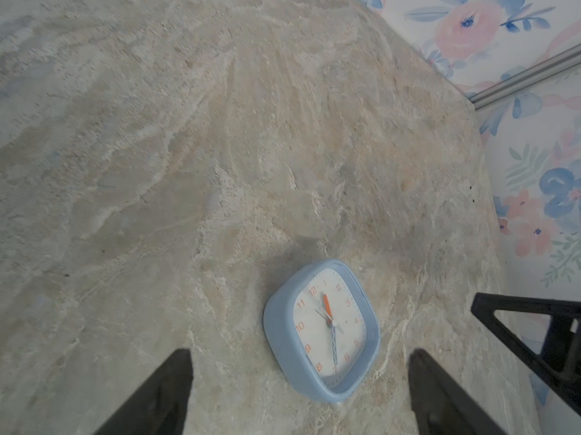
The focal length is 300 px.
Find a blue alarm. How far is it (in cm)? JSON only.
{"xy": [321, 324], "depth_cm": 24.8}
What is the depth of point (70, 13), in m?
0.212
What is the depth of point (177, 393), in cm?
8.1
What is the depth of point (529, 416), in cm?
55.6
